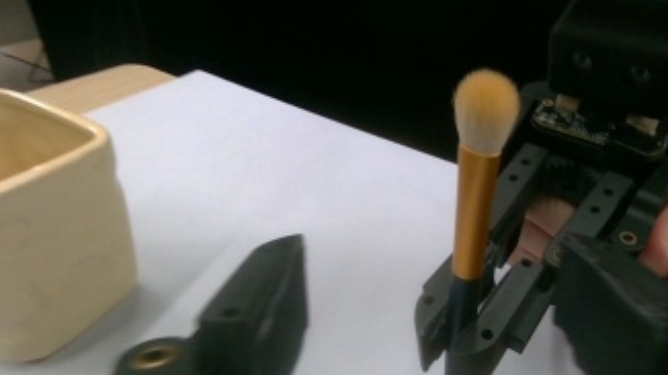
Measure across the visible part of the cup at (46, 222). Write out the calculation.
Real size ≈ 13.1 cm
Endpoints: (46, 103), (46, 355)
Size in the image = 355 − 103 = 252 px
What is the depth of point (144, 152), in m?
0.40
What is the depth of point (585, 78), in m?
0.15
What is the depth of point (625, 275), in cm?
7.7
